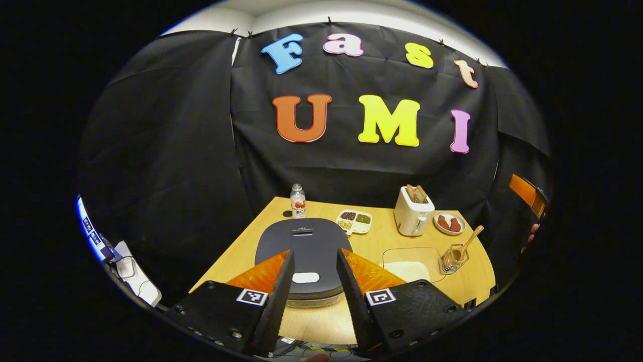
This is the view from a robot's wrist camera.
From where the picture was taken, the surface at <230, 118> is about 75 cm away.
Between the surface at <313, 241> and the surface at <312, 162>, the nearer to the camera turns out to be the surface at <313, 241>.
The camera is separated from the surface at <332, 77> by 65 cm.
